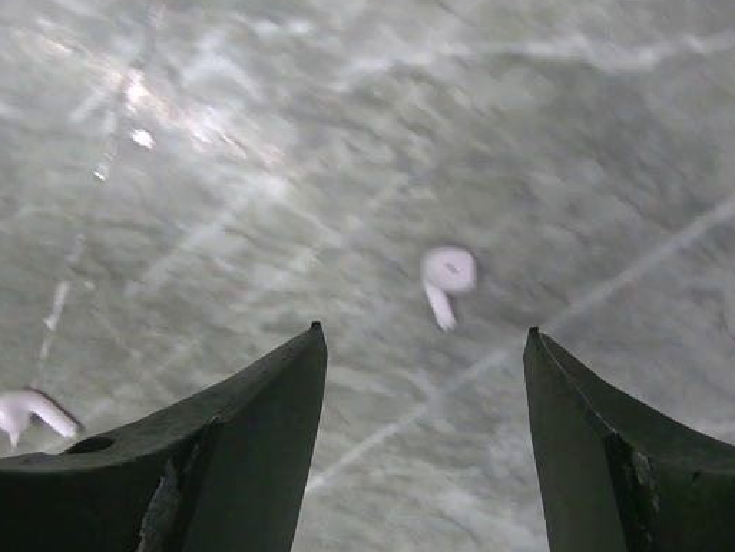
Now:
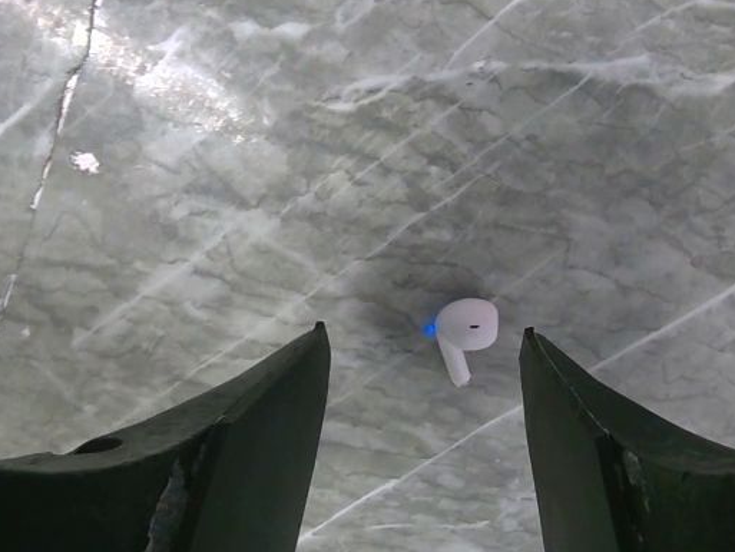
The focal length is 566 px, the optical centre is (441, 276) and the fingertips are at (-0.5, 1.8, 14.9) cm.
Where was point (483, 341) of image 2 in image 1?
[464, 287]
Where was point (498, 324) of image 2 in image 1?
[477, 272]
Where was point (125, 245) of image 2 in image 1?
[169, 207]
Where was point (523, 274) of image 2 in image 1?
[496, 228]
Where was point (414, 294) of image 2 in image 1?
[404, 246]
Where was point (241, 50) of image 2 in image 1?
[260, 45]
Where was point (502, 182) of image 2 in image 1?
[472, 147]
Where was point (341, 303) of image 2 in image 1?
[343, 255]
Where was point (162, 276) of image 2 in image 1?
[198, 233]
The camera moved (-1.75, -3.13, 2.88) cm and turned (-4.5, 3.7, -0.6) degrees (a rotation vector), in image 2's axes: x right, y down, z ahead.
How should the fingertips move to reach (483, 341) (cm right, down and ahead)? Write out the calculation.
In image 1: (464, 287)
Lens distortion: small
Without the rotation = (464, 287) rotated by (4.5, -3.7, 0.6) degrees = (428, 243)
Shift in y = 243 - 341 = -98 px
Pixels from centre = 243 - 276 = -33 px
Depth = (focal length * move down - pixels from centre * move ahead) / shift = (566 * (-3.13) - (-33) * 2.88) / (-98) = (-1771.58 - (-95.04)) / (-98) = -1676.54 / (-98) = 17.1 cm
Right of the camera = (x - centre x) * depth / focal length = (483 - 441) * 17.1 / 566 = 1.3 cm
Down from the camera = (y - centre y) * depth / focal length = (341 - 276) * 17.1 / 566 = 2.0 cm
From the fingertips = (right, down, depth) - fingertips = (1.3, 2.0, 17.1) - (-0.5, 1.8, 14.9) = (1.8, 0.2, 2.2) cm
If I closed now, would that point be between the fingertips? maybe
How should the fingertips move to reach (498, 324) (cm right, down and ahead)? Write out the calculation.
In image 1: (477, 272)
Lens distortion: small
Without the rotation = (477, 272) rotated by (4.5, -3.7, 0.6) degrees = (441, 228)
Shift in y = 228 - 324 = -96 px
Pixels from centre = 228 - 276 = -48 px
Depth = (focal length * move down - pixels from centre * move ahead) / shift = (566 * (-3.13) - (-48) * 2.88) / (-96) = (-1771.58 - (-138.24)) / (-96) = -1633.34 / (-96) = 17.0 cm
Right of the camera = (x - centre x) * depth / focal length = (498 - 441) * 17.0 / 566 = 1.7 cm
Down from the camera = (y - centre y) * depth / focal length = (324 - 276) * 17.0 / 566 = 1.4 cm
From the fingertips = (right, down, depth) - fingertips = (1.7, 1.4, 17.0) - (-0.5, 1.8, 14.9) = (2.2, -0.4, 2.1) cm
If I closed now, would that point be between the fingertips? no
